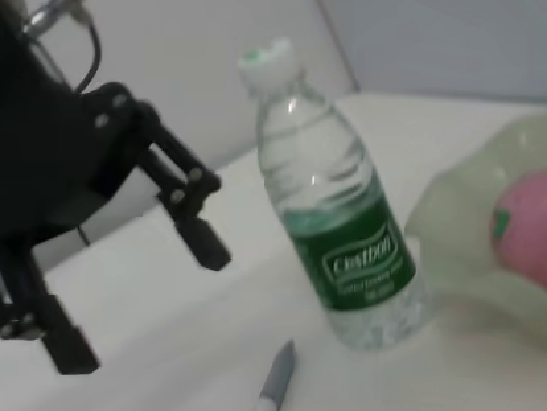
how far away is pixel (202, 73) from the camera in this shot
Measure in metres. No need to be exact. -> 0.86 metres
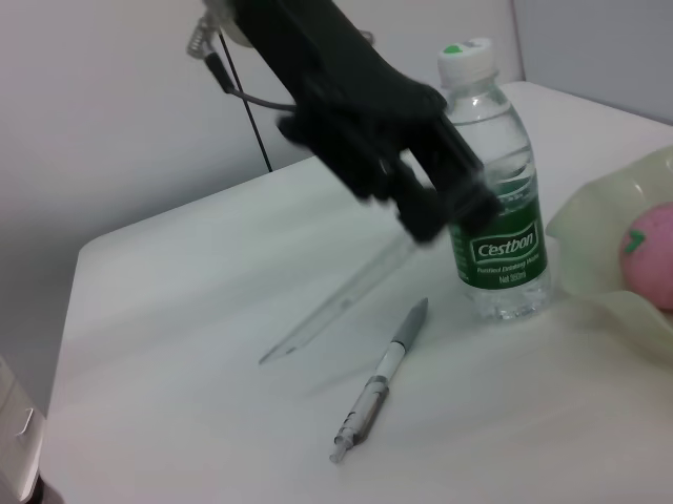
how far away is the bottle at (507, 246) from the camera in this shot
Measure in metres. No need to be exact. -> 0.39 metres
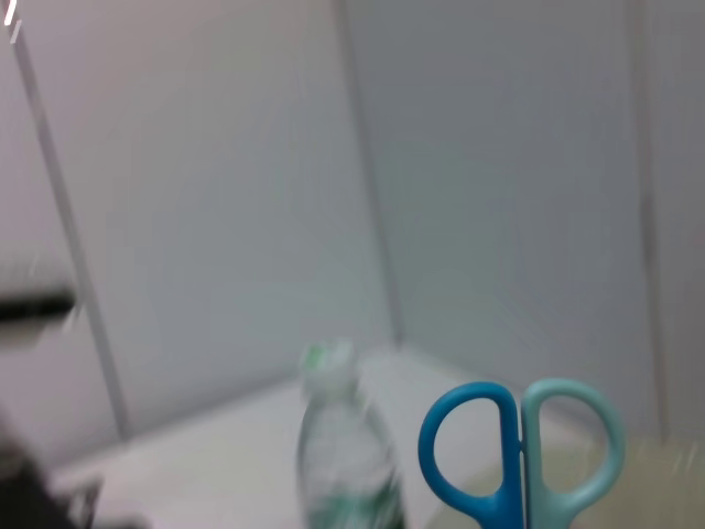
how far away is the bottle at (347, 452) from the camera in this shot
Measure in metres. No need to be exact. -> 0.37 metres
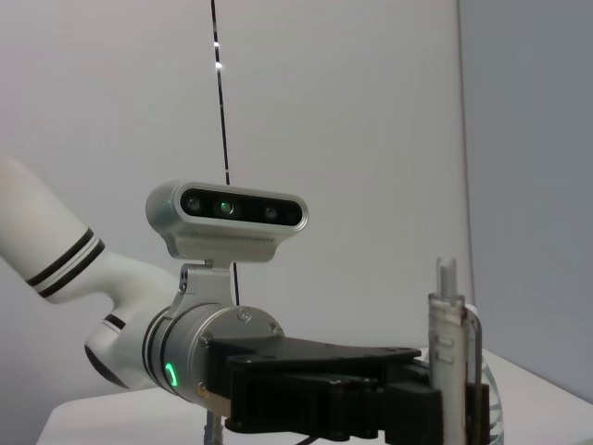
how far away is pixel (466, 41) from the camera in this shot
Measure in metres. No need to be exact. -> 0.80 metres
